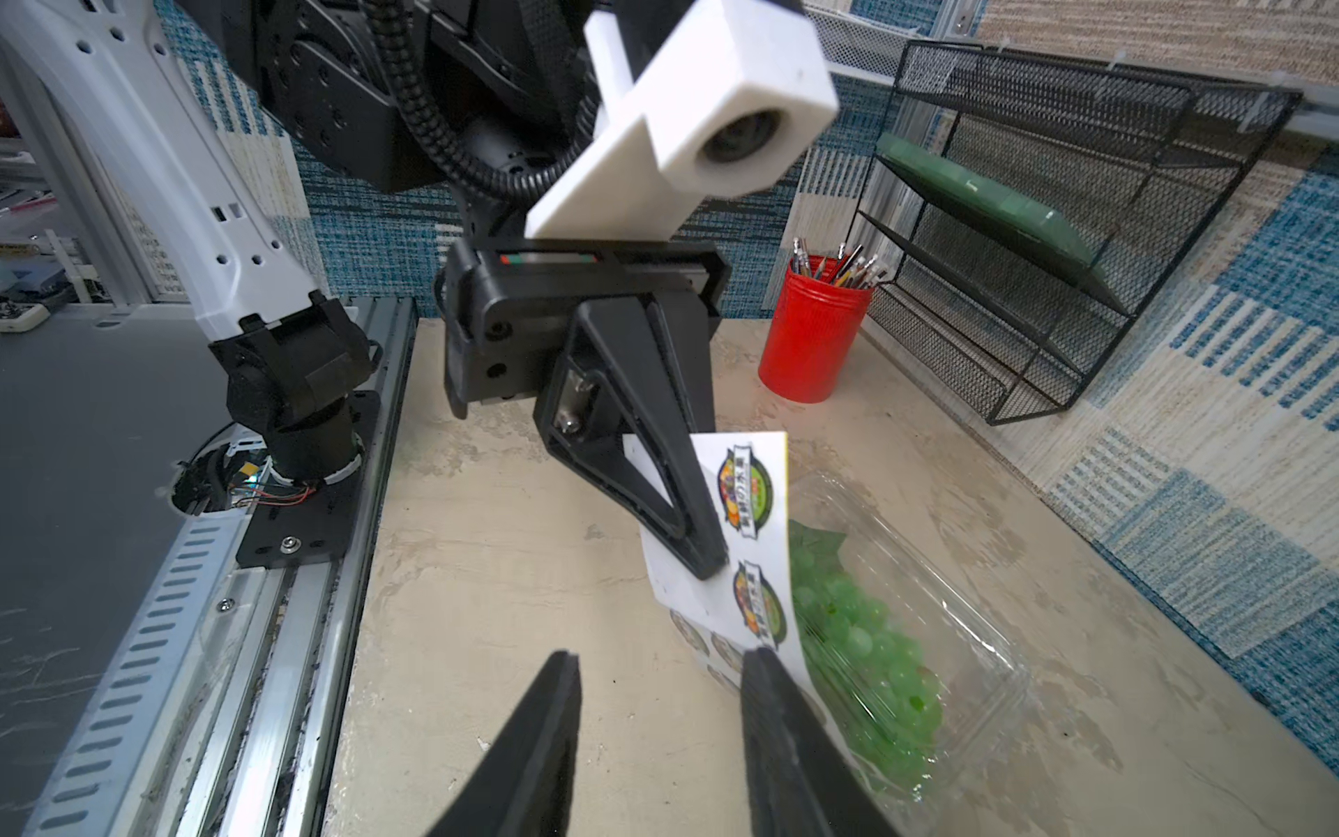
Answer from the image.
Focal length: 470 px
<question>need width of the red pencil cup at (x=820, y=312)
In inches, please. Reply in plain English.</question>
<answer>To grasp the red pencil cup at (x=820, y=312), the gripper must open about 4.0 inches.</answer>
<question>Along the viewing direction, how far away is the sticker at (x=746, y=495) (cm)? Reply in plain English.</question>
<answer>The sticker at (x=746, y=495) has a depth from the camera of 12.5 centimeters.</answer>
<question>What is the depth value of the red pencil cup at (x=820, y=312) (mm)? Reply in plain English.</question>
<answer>The camera is separated from the red pencil cup at (x=820, y=312) by 571 millimeters.</answer>
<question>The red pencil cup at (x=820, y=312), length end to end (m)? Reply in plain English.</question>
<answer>The span of the red pencil cup at (x=820, y=312) along its longest direction is 0.150 meters.</answer>
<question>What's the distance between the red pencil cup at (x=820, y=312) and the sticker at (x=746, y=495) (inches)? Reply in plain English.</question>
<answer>Measured in 3D, the distance from the red pencil cup at (x=820, y=312) to the sticker at (x=746, y=495) is 19.6 inches.</answer>
